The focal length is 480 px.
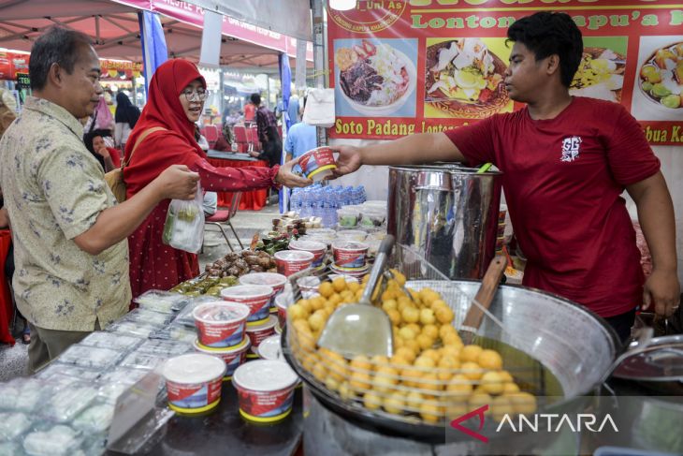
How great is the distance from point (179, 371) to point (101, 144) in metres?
5.45

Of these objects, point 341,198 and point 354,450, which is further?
point 341,198

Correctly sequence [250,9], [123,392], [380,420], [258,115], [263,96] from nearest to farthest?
[380,420] < [123,392] < [250,9] < [258,115] < [263,96]

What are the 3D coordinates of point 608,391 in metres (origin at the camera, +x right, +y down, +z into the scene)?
(0.62, 0.38, 1.11)

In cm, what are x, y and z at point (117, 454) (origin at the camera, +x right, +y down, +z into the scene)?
(-53, 53, 111)

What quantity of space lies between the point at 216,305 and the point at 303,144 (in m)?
5.03

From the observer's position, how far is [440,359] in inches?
38.3

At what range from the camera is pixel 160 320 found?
1706mm

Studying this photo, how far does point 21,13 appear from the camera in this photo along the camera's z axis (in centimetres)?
656

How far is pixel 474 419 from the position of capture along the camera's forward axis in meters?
0.80

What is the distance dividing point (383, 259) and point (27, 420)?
936mm

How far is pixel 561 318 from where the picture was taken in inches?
44.8

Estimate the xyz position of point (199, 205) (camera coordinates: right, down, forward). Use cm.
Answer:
(-69, -11, 233)

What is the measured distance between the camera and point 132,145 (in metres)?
2.71

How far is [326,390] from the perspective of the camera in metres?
0.91

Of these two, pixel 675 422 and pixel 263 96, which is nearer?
pixel 675 422

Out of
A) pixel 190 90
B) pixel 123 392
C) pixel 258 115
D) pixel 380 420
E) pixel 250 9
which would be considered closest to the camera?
pixel 380 420

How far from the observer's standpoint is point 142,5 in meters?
5.31

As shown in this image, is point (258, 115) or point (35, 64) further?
point (258, 115)

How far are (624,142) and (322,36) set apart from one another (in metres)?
2.24

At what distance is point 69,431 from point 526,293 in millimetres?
1173

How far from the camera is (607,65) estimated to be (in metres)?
3.10

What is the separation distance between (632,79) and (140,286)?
3.33m
